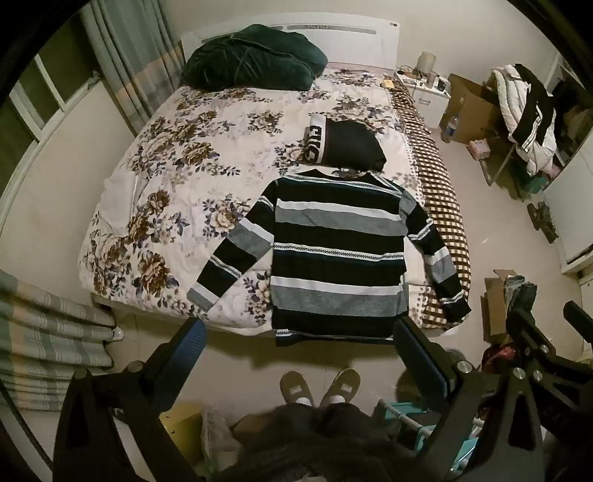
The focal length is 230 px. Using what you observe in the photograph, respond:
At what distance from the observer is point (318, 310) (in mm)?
625

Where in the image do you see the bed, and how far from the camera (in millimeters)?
(177, 155), 897 millimeters

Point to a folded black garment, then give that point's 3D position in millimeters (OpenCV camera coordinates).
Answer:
(344, 147), at (176, -388, 761)

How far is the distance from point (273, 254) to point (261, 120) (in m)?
0.703

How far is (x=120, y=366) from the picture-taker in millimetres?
959

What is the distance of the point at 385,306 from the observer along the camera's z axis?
0.615 meters

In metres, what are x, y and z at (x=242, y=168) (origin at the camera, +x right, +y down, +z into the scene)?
(-0.214, -0.331, 0.833)

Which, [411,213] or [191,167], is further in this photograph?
[191,167]

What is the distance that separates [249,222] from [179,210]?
30.3 centimetres

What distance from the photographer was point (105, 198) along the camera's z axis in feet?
2.537

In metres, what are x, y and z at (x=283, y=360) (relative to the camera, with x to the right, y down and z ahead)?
(-0.063, 0.511, 0.982)

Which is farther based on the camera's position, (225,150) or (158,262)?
(225,150)

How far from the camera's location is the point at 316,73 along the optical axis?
1.116 meters

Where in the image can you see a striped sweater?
(336, 251)

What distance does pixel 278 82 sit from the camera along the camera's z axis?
1.052 meters

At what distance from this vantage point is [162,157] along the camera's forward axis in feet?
2.966

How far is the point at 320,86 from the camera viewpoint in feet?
3.603

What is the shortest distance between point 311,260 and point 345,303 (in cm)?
16.1

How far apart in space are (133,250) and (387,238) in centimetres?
93.9
